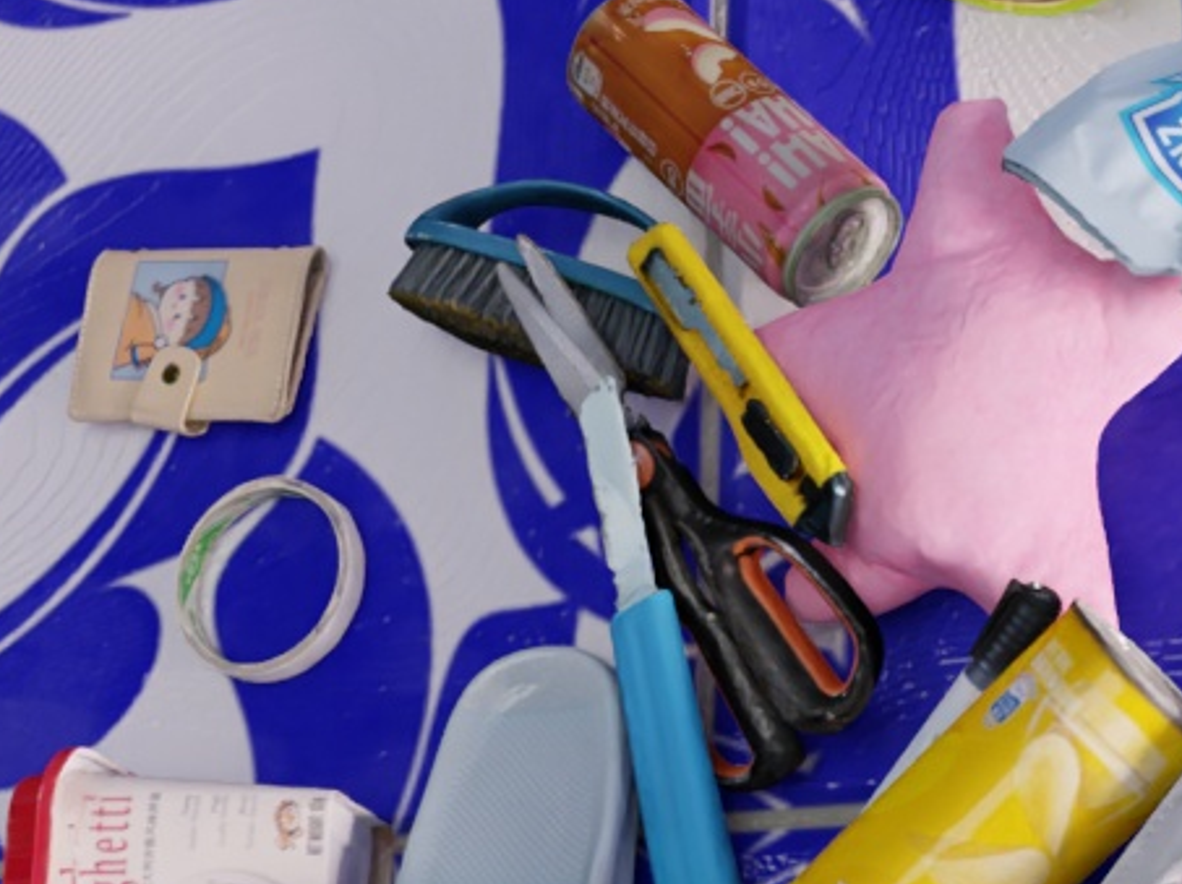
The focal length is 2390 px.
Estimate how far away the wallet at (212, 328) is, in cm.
103.2
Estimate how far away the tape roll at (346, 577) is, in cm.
98.8
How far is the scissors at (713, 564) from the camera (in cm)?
88.4
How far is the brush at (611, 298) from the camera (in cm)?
94.1
